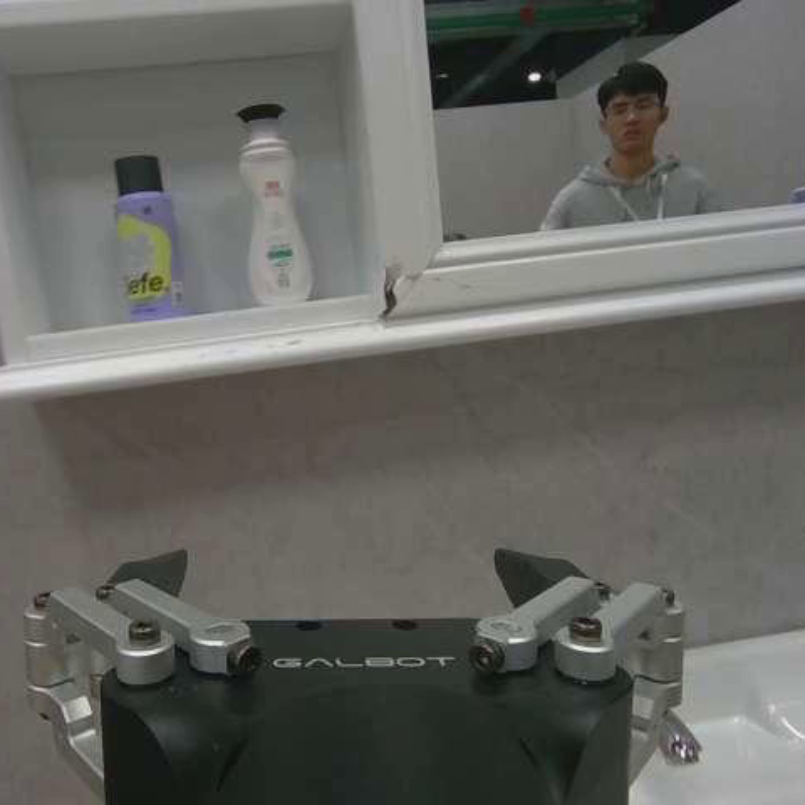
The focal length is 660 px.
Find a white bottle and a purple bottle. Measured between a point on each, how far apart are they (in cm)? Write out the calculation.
White bottle: at (275, 210), depth ≈ 18.7 cm
Purple bottle: at (151, 238), depth ≈ 18.5 cm
Offset in the image plane ≈ 3.6 cm
Depth offset = 18.7 - 18.5 = 0.2 cm
Straight-line distance = √(offset in the image plane² + depth offset²) = √(3.6² + 0.2²) = 3.6 cm
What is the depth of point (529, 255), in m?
0.18
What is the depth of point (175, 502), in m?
0.22
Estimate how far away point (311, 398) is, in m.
0.22
